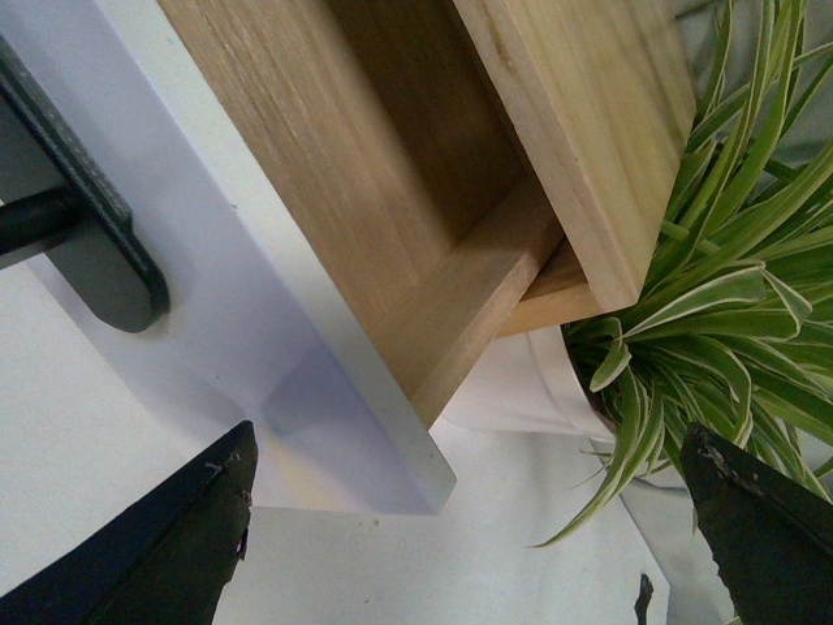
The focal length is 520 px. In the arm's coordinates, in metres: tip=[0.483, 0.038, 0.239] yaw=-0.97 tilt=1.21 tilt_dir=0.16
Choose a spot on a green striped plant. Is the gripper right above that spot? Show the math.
Green striped plant: pixel (703, 298)
Where the gripper would land: (79, 510)
Gap right in the image ≈ 0.098 m
Gap up in the image ≈ 0.063 m
Image right, in the arm's axes = (cos(yaw), sin(yaw)) = (cos(-0.97), sin(-0.97)) = (0.565, -0.825)
Image up, in the arm's axes = (-sin(yaw), cos(yaw)) = (0.825, 0.565)
Move = gap right * image right + gap up * image up = 0.098 * (0.565, -0.825) + 0.063 * (0.825, 0.565) = (0.107, -0.045) m
Target = tip + move = (0.483, 0.038) + (0.107, -0.045) = (0.590, -0.007) m
Length of the move = sqrt(0.107^2 + (-0.045)^2) = 0.116 m
Lined up (within 0.02 m)? 0.116 >= 0.02, so no
